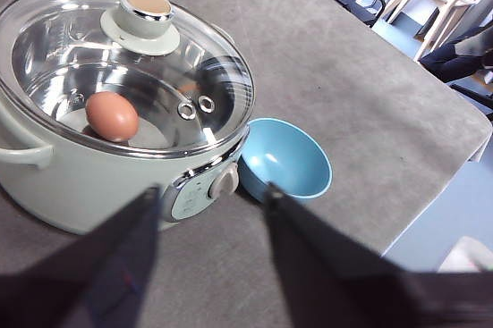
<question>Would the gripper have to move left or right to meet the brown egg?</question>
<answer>Left.</answer>
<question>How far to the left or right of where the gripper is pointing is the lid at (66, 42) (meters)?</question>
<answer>Left: 0.149 meters.</answer>
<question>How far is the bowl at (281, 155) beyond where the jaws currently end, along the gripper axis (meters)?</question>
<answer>0.352 meters.</answer>
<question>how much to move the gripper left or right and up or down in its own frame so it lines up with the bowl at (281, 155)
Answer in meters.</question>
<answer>Right: 0.087 meters; down: 0.160 meters.</answer>
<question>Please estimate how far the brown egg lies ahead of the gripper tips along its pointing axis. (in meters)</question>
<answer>0.255 meters.</answer>
